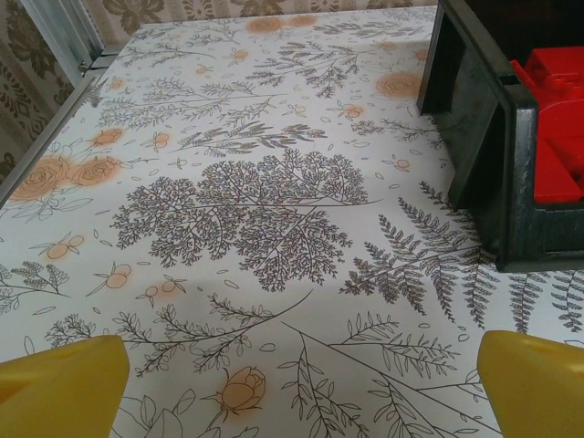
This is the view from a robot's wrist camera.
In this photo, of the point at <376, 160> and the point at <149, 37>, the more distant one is the point at <149, 37>.
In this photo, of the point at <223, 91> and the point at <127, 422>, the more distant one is the point at <223, 91>.
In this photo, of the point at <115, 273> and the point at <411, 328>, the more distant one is the point at <115, 273>.
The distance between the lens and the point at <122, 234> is 8.3 inches.
